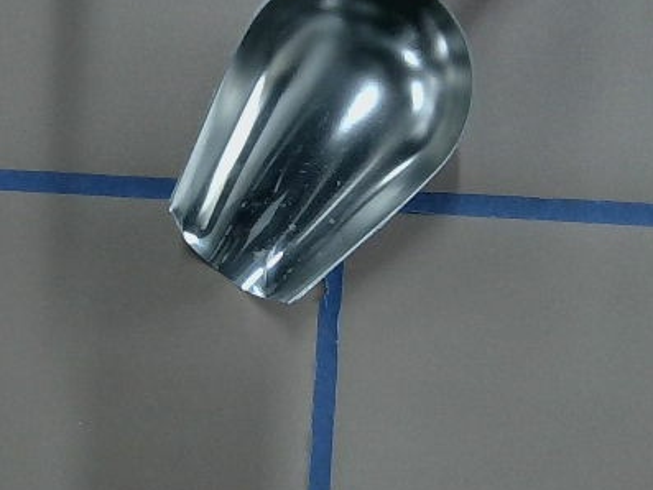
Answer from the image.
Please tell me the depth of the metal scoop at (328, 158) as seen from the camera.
32 cm
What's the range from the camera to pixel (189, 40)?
35 cm
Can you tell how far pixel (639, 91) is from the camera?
34 cm
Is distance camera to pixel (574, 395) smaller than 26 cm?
no
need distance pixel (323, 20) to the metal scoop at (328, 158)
6 cm
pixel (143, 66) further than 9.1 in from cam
yes
